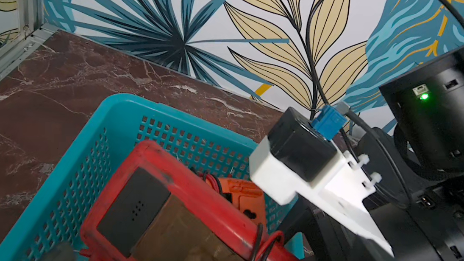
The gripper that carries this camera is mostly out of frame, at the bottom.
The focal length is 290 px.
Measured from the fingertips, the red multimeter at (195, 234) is 12 centimeters away.
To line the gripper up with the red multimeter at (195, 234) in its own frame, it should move 1 centimeter left and 9 centimeters down.
